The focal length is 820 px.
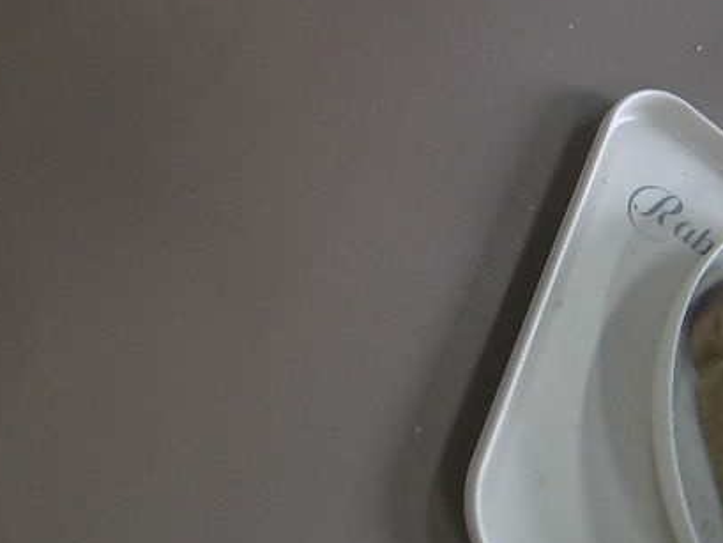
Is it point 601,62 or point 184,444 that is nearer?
point 184,444

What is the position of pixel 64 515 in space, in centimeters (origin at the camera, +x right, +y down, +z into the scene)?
(-8.2, 6.7, 23.5)

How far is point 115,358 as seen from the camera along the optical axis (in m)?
0.249

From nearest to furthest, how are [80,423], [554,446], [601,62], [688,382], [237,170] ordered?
1. [80,423]
2. [237,170]
3. [554,446]
4. [688,382]
5. [601,62]

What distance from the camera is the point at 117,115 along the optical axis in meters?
0.263

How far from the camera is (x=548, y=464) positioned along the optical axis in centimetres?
30.1

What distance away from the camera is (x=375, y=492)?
0.273 meters

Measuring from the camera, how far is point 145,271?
0.843 feet

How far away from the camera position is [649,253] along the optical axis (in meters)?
0.341

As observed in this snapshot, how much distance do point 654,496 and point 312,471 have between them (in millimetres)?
141

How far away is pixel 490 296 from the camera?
1.005 ft

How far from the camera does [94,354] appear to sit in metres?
0.247

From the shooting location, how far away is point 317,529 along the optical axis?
0.263 m

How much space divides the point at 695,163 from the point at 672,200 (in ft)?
0.080

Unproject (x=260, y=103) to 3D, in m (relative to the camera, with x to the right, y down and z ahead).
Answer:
(-0.035, -0.058, 0.284)

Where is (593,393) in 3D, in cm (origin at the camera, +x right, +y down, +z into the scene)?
(8.9, 4.7, 31.5)

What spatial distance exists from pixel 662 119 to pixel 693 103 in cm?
3.4

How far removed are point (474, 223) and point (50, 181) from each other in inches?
5.86

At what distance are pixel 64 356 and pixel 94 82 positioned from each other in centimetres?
8.6

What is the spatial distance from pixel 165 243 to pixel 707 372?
217mm

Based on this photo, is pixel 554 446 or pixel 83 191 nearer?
pixel 83 191

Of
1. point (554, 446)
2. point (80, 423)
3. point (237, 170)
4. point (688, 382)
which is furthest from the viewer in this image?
point (688, 382)

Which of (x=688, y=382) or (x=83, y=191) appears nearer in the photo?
(x=83, y=191)
